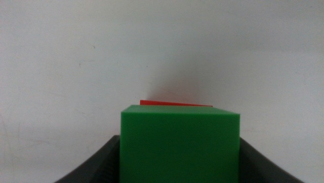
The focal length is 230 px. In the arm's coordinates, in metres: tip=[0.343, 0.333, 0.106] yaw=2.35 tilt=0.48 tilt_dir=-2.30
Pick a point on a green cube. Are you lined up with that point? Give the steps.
Green cube: at (179, 144)
Spot straight below the gripper: (174, 152)
Error right in the picture ≈ 0.002 m
Error up in the picture ≈ 0.006 m
Picture right, in the arm's axes = (cos(yaw), sin(yaw)) = (cos(2.35), sin(2.35)) = (-0.703, 0.711)
Picture up, in the arm's axes = (-sin(yaw), cos(yaw)) = (-0.711, -0.703)
Move = error right * picture right + error up * picture up = 0.002 * (-0.703, 0.711) + 0.006 * (-0.711, -0.703) = (-0.006, -0.003) m
Goal = tip + move = (0.343, 0.333) + (-0.006, -0.003) = (0.337, 0.330) m
Length of the move = sqrt((-0.006)^2 + (-0.003)^2) = 0.007 m
Lined up (within 0.02 m)? 0.007 < 0.02, so yes
